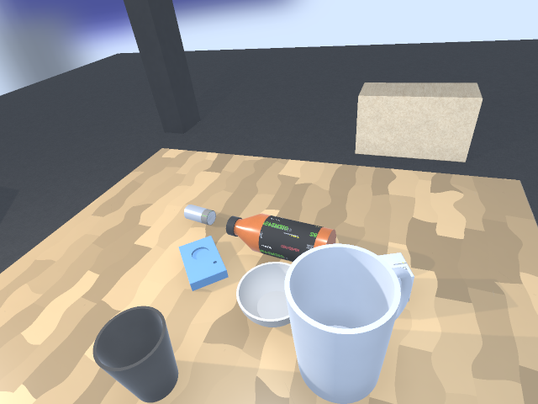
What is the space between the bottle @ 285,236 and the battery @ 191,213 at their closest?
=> Approximately 56 mm
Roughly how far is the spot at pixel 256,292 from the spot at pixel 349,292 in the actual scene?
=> Approximately 131 mm
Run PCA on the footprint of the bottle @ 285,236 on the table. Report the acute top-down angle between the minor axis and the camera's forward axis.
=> Approximately 26°
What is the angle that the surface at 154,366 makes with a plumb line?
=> Approximately 7°
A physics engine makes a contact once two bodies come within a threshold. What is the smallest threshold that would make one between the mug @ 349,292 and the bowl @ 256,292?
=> Approximately 9 mm
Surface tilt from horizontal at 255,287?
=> Approximately 55°
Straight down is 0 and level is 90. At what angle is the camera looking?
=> Approximately 54°
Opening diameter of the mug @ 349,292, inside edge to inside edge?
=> Approximately 87 mm
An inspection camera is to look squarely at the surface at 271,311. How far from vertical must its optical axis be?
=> Approximately 0°
